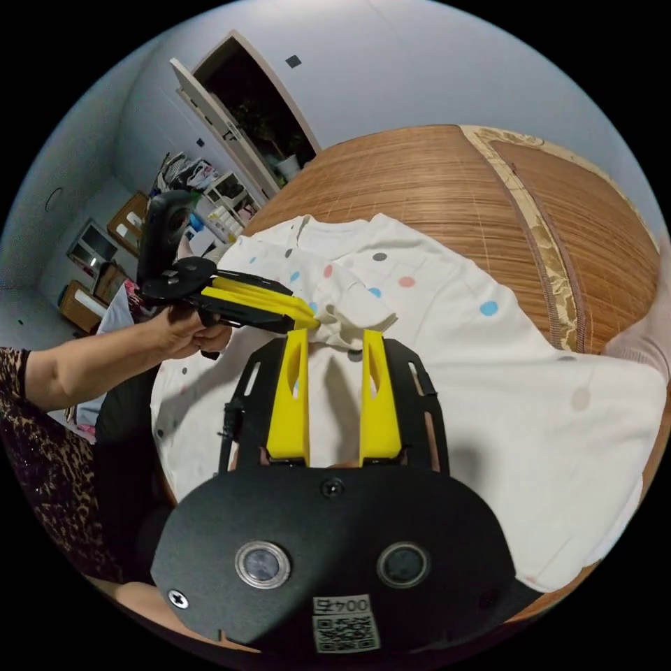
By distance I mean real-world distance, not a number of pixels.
The segment joining the point at <203, 417> and the point at <395, 204> has a length of 67.7 cm.
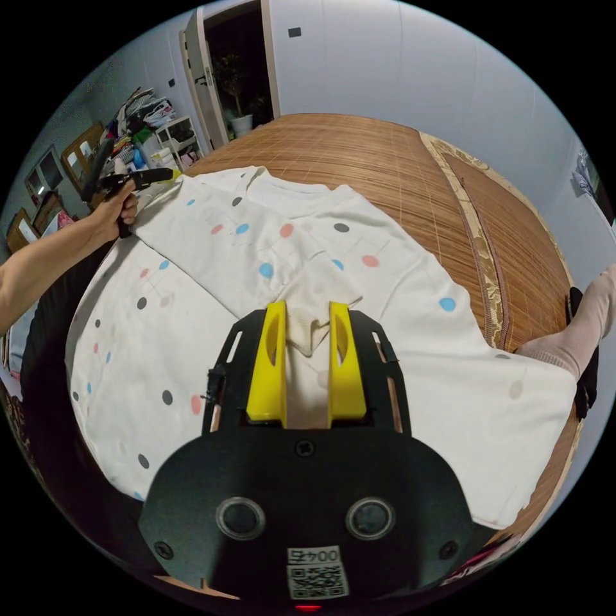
The segment joining the point at <280, 271> and the point at <303, 407> has a length of 18.0 cm.
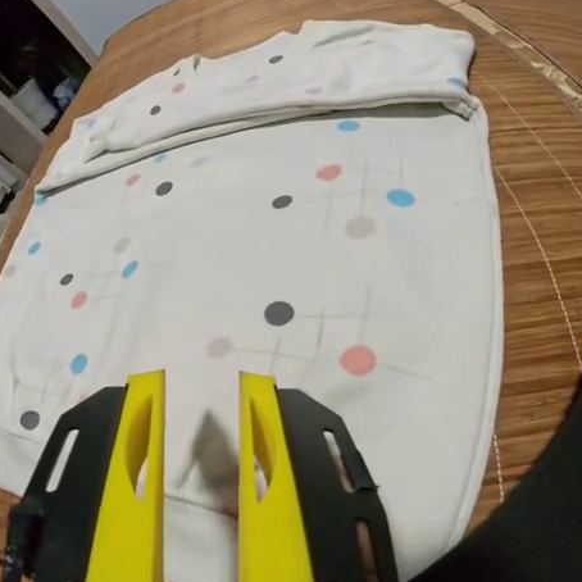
The segment joining the point at <282, 369> and the point at <394, 131> has a length of 30.3 cm.
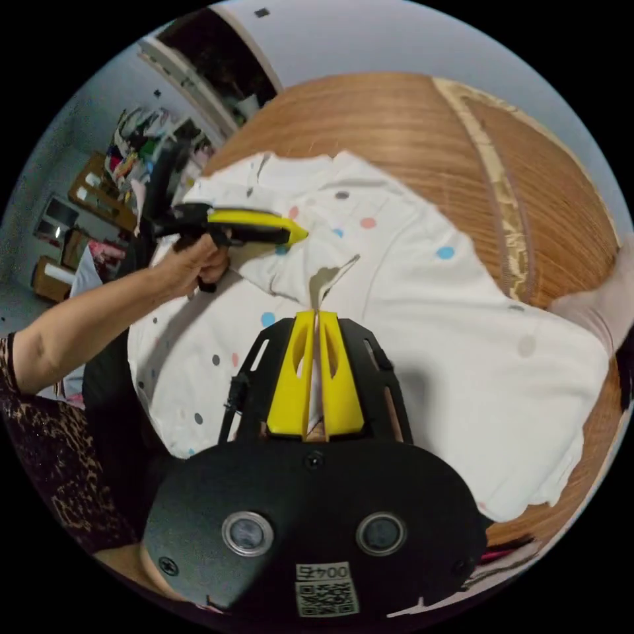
The segment joining the point at <389, 337> and the point at <459, 338> has a length of 8.6 cm.
